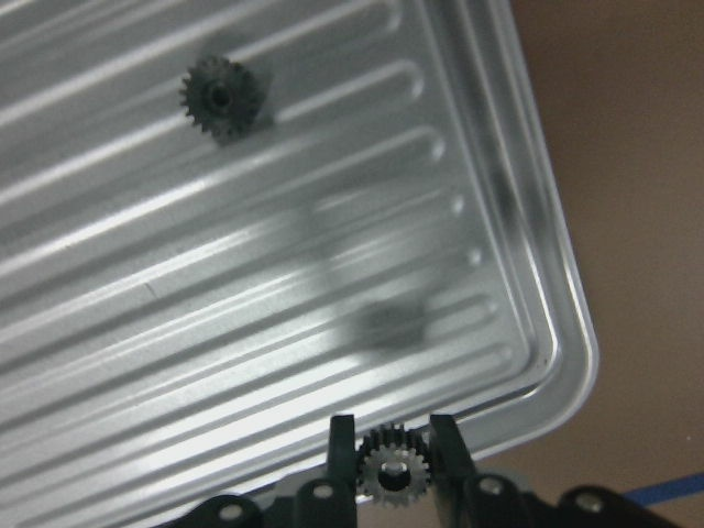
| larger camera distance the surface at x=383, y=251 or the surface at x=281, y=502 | The surface at x=383, y=251 |
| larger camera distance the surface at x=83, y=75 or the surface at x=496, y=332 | The surface at x=496, y=332 |
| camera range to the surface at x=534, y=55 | 159 mm |
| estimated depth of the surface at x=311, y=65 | 155 mm |
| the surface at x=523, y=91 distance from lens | 157 mm |
